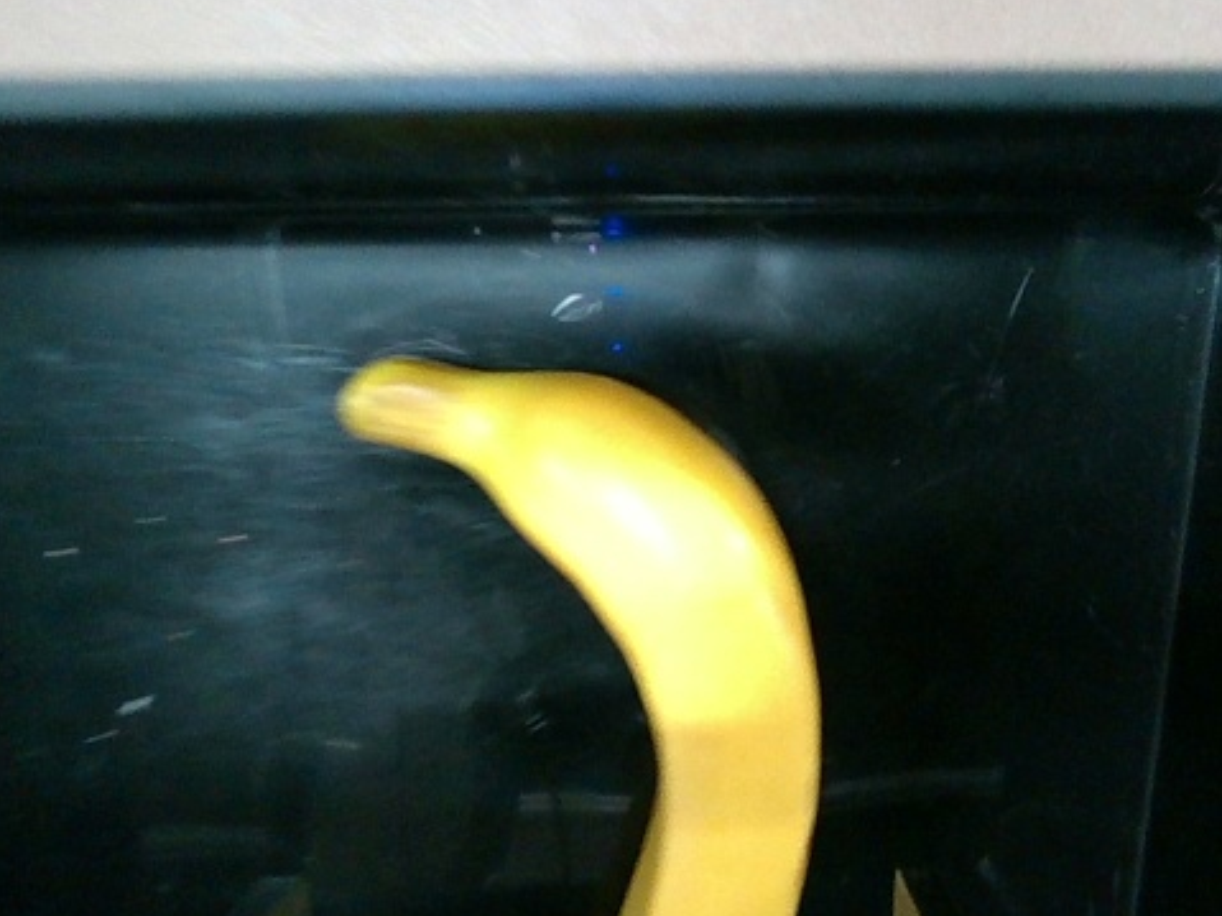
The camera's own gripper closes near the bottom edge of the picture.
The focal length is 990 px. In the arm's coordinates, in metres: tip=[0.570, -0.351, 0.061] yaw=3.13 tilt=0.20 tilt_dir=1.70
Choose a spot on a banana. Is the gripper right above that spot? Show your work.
Banana: at (664, 692)
Spot straight below the gripper: (617, 711)
Offset right in the picture ≈ 0.011 m
Offset up in the picture ≈ 0.021 m
Picture right, in the arm's axes = (cos(yaw), sin(yaw)) = (cos(3.13), sin(3.13)) = (-1.000, 0.012)
Picture up, in the arm's axes = (-sin(yaw), cos(yaw)) = (-0.012, -1.000)
Move = offset right * picture right + offset up * picture up = 0.011 * (-1.000, 0.012) + 0.021 * (-0.012, -1.000) = (-0.011, -0.021) m
New position = tip + move = (0.570, -0.351) + (-0.011, -0.021) = (0.559, -0.372) m
Length of the move = sqrt((-0.011)^2 + (-0.021)^2) = 0.024 m
Lined up (within 0.02 m)? 0.024 >= 0.02, so no
